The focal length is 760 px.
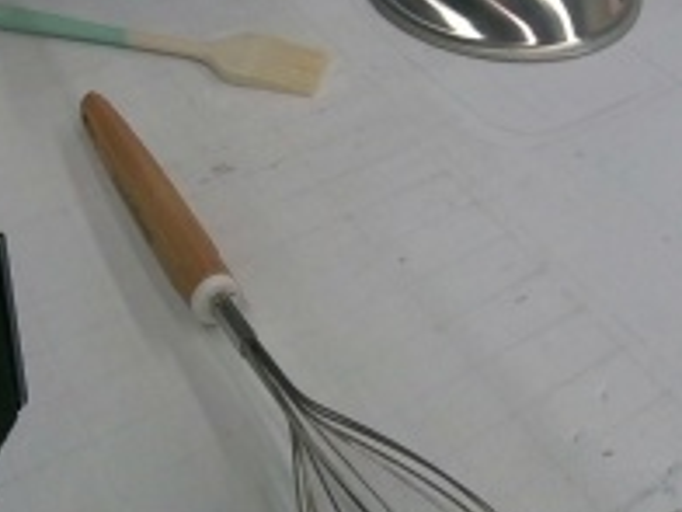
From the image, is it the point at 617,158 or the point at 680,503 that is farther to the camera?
the point at 617,158

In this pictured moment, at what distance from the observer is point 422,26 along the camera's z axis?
37.0cm

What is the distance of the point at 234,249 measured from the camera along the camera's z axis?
0.280 meters

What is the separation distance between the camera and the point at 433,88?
1.134 feet

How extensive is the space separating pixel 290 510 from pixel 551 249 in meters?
0.138

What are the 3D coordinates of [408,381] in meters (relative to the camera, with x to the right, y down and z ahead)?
(0.021, 0.040, 0.249)

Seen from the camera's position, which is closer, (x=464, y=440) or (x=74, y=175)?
(x=464, y=440)

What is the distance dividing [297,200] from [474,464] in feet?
0.398

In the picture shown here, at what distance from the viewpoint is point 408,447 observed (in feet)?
0.768

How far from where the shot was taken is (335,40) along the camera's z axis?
1.204 feet

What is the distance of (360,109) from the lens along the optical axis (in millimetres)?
334

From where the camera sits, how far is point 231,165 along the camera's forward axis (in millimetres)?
308

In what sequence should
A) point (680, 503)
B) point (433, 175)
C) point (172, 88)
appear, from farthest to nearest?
point (172, 88) → point (433, 175) → point (680, 503)

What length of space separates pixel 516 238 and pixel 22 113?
0.216 m

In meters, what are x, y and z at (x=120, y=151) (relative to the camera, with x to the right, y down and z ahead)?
(-0.084, -0.040, 0.283)

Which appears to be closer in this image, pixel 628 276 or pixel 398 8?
pixel 628 276

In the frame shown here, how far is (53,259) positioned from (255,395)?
0.094m

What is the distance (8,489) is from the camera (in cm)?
21.7

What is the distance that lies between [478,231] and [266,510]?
0.132 m

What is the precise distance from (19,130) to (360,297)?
6.54 inches

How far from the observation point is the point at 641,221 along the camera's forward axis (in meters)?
0.299

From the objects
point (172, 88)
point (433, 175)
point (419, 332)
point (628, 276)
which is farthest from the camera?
point (172, 88)

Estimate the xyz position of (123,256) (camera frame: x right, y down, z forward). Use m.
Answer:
(-0.080, 0.000, 0.275)
